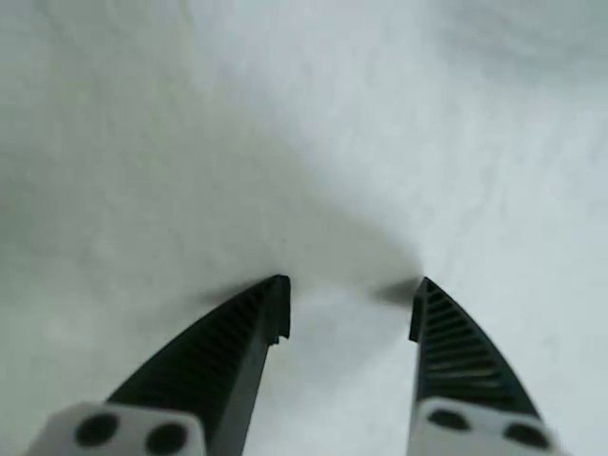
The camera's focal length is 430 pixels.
Find the depth of the surface at (90, 332). [cm] Return JSON.
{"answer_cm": 12}
Find the depth of the surface at (83, 170). [cm] Return JSON.
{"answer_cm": 11}
Find the depth of the surface at (350, 302). [cm] Return JSON.
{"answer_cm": 12}
Find the depth of the surface at (64, 397). [cm] Return JSON.
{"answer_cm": 12}
Find the depth of the surface at (503, 56). [cm] Return JSON.
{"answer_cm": 11}
Find the depth of the surface at (351, 47). [cm] Return JSON.
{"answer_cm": 11}
Q: distance between the surface at (353, 282) and the surface at (83, 170) in cm? Return JSON.
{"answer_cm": 8}
Give the depth of the surface at (353, 282) relative to the camera. [cm] Return JSON.
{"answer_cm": 12}
